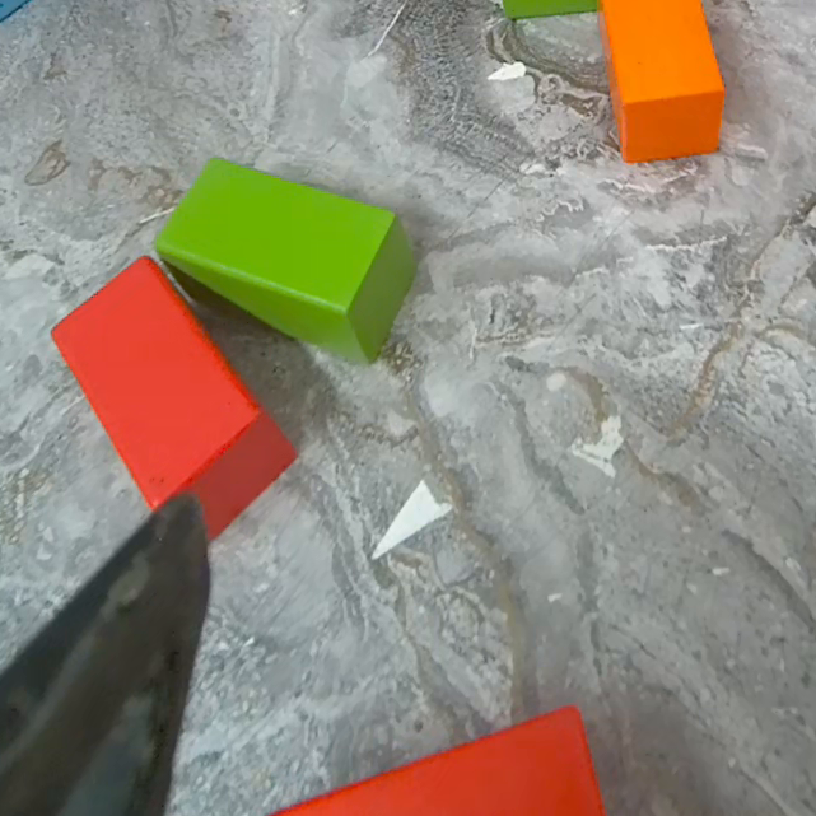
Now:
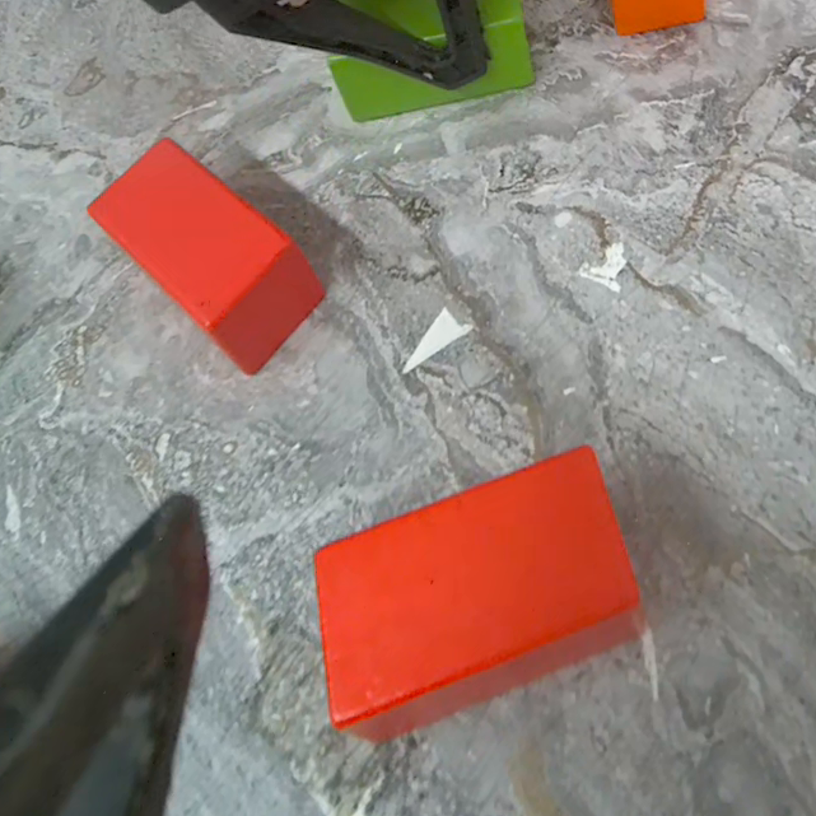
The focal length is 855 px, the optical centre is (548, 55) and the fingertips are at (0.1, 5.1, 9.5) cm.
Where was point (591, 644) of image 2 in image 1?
out of view
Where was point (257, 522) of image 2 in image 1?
[202, 734]
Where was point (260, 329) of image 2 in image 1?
[219, 490]
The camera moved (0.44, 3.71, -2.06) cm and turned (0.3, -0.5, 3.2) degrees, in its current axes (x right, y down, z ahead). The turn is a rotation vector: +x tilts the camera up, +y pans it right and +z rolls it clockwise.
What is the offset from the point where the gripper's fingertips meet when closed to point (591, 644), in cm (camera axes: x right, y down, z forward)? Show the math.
In image 1: out of view, so can't triangulate
Depth ≈ 16.9 cm
Right of the camera ≈ 0.9 cm
Down from the camera ≈ 10.9 cm
From the fingertips = (right, down, depth) - fingertips = (0.9, 10.9, 16.9) - (0.1, 5.1, 9.5) = (0.8, 5.8, 7.4) cm
Between the fingers? no
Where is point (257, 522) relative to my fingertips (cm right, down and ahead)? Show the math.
In image 1: (202, 734)
Lens distortion: small
Without the rotation = (202, 734) rotated by (-0.3, 0.5, -3.2) degrees = (248, 757)
Shift in y = 757 - 522 = 235 px
Pixels from centre = 757 - 55 = 702 px
Depth = (focal length · move down - pixels from centre · move ahead) / shift = (855 · 3.71 - 702 · (-2.06)) / 235 = (3172.05 - (-1446.12)) / 235 = 4618.17 / 235 = 19.7 cm
Right of the camera ≈ -6.7 cm
Down from the camera ≈ 10.0 cm
From the fingertips = (right, down, depth) - fingertips = (-6.7, 10.0, 19.7) - (0.1, 5.1, 9.5) = (-6.8, 4.9, 10.2) cm
Between the fingers? no
